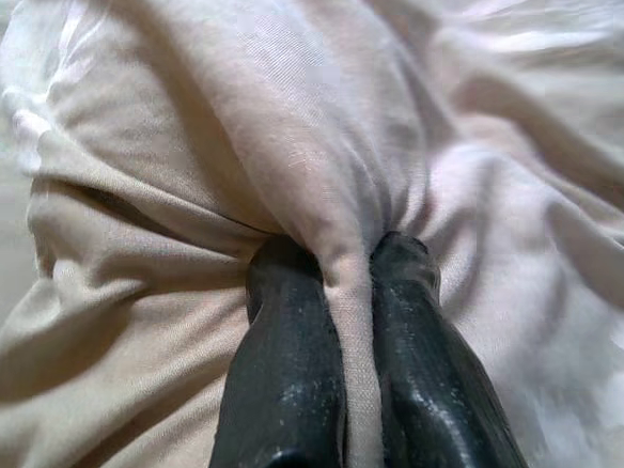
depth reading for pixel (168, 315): 4.1 inches
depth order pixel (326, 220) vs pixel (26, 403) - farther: pixel (26, 403)
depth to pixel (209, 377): 3.9 inches
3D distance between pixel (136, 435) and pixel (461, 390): 3.0 inches
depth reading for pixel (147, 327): 4.1 inches
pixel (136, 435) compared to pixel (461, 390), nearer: pixel (461, 390)
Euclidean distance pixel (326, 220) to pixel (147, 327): 2.4 inches
